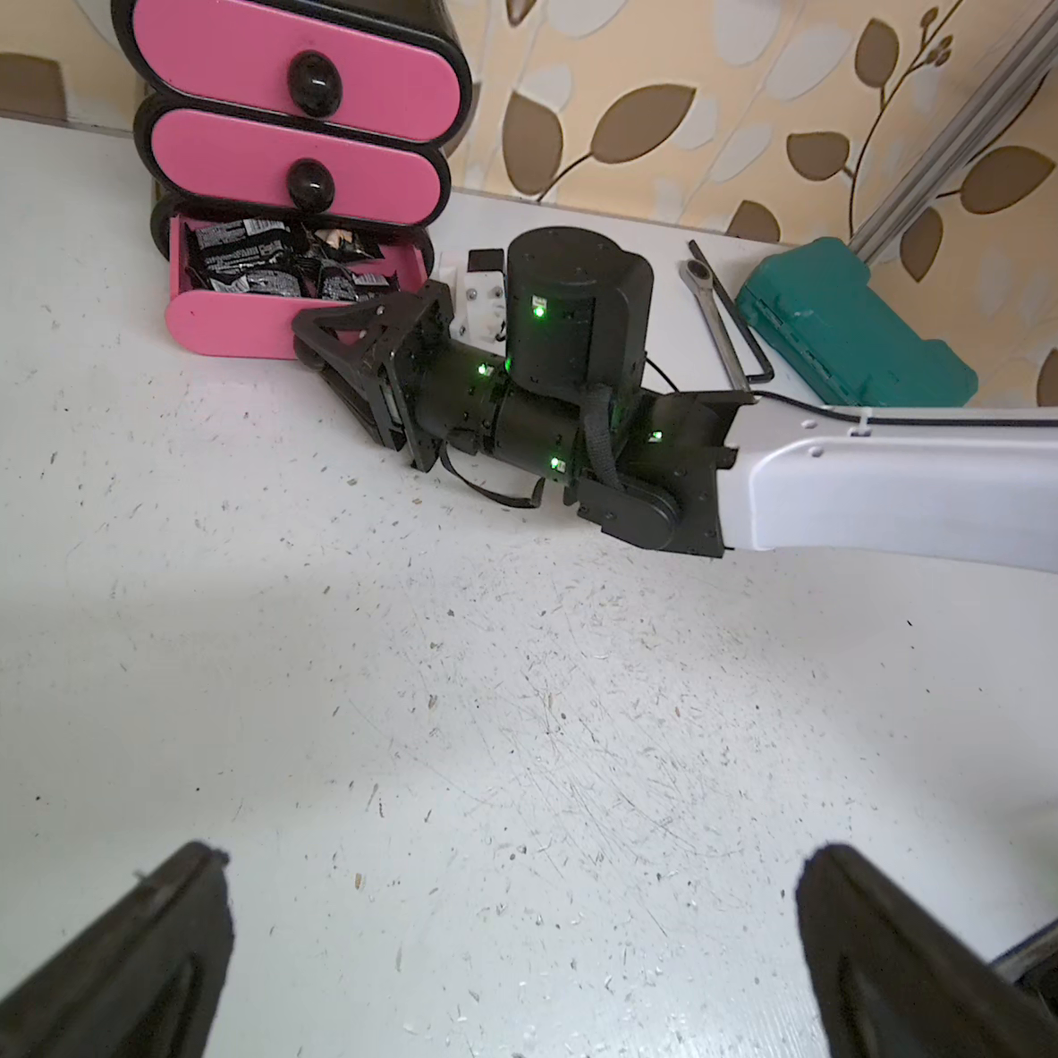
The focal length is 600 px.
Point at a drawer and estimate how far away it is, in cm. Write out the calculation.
Position in the image: (352, 64)
Edges: (139, 71), (468, 71)
Span in pixels = 468 - 139 = 329 px
Actual span ≈ 18.5 cm
Distance from the camera = focal length * actual span / span in pixels = 600 * 18.5 / 329 = 33.7 cm
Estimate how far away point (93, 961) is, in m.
0.07
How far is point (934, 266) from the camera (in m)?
0.80
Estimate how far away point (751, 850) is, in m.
0.38
